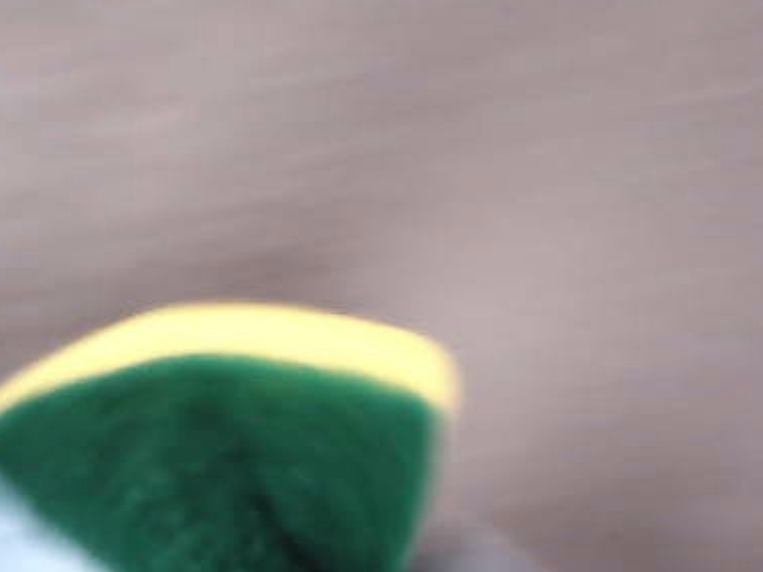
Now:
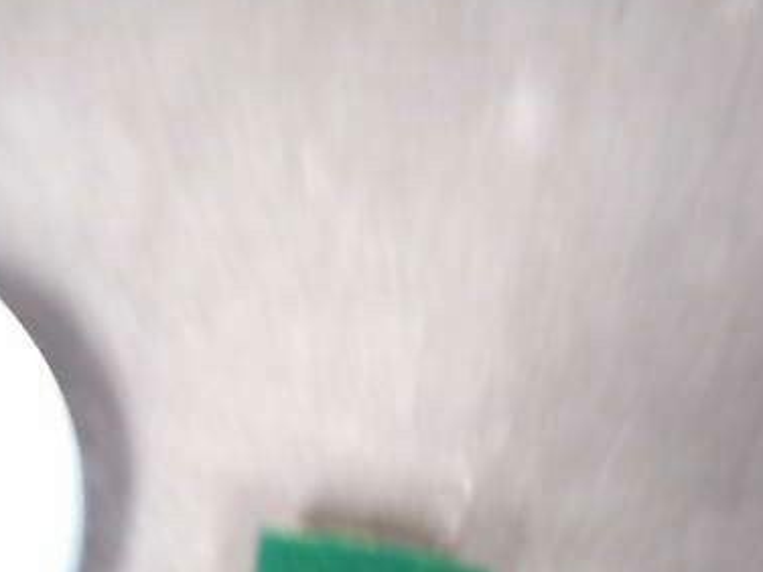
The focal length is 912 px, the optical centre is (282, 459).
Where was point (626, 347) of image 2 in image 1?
out of view
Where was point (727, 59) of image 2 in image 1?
out of view
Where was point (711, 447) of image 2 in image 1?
out of view
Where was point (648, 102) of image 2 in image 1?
out of view
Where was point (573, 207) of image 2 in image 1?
out of view
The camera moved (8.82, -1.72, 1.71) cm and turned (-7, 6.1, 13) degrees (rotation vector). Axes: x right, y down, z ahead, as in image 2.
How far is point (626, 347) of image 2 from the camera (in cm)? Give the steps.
In image 1: out of view, so can't triangulate
Depth by eye ≈ 29.7 cm
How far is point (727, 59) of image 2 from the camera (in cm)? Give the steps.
In image 1: out of view, so can't triangulate
Depth by eye ≈ 31.7 cm
